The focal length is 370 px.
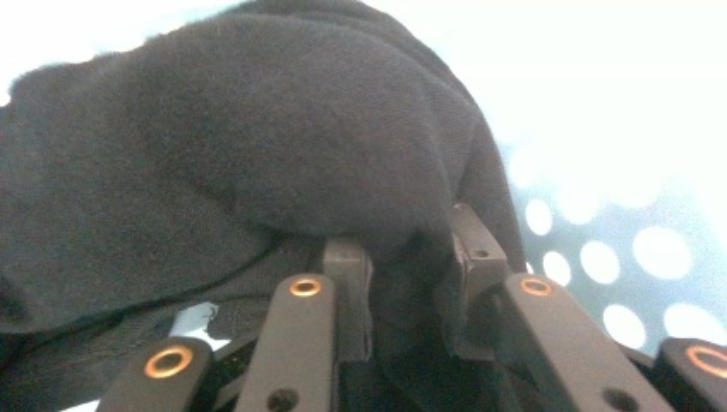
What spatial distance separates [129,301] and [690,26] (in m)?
0.272

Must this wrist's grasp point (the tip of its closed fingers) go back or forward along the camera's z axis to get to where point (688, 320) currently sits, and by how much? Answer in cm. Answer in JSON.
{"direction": "forward", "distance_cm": 3.7}

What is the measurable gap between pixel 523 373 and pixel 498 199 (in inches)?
2.39

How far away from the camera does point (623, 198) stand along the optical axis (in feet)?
0.529

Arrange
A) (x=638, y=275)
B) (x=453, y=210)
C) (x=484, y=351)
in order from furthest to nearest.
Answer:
(x=638, y=275) → (x=453, y=210) → (x=484, y=351)

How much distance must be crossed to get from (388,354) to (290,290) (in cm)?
4.9

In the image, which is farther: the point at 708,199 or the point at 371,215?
the point at 708,199

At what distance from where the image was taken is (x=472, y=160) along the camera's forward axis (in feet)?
0.377

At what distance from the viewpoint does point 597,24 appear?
0.183m

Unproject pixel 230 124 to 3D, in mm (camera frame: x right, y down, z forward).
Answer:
(-30, -19, 85)

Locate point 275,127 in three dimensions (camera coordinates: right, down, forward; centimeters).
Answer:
(-2.0, -1.8, 8.3)

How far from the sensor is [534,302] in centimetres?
6.7

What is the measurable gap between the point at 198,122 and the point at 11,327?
7.3 centimetres

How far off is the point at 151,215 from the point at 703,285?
0.681 feet

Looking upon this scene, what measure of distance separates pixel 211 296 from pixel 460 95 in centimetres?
9.0

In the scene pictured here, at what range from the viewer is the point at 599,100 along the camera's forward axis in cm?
17.3

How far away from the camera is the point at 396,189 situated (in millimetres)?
86

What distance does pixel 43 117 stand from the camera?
0.316ft

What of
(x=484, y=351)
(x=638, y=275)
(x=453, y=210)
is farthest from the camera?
(x=638, y=275)

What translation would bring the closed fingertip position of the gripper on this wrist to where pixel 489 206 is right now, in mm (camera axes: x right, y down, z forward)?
(29, -7, 2)

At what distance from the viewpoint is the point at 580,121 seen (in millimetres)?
170

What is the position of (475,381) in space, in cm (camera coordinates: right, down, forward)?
(3.1, 4.8, 10.1)

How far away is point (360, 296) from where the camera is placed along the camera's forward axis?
8.0 centimetres

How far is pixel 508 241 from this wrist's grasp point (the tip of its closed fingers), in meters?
0.035

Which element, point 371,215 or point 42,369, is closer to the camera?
point 371,215

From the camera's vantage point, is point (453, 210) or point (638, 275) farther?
point (638, 275)

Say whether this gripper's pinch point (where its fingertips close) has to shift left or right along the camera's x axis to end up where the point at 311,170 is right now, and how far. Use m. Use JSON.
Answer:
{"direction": "left", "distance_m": 0.021}
